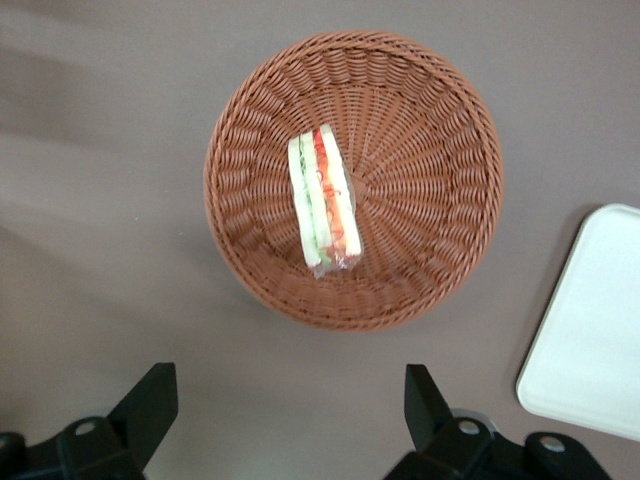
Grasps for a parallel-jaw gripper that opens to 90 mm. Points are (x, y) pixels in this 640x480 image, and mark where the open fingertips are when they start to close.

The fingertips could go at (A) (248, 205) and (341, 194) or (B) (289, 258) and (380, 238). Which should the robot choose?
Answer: B

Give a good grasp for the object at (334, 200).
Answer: [[283, 206], [360, 188]]

